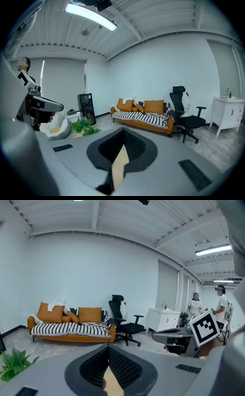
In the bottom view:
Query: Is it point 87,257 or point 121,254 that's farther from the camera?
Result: point 121,254
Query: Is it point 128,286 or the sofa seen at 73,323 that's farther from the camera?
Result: point 128,286
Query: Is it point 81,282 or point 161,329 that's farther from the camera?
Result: point 161,329
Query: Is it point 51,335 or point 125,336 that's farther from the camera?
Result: point 125,336
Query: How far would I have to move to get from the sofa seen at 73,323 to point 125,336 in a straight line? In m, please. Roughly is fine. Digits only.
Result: 1.2
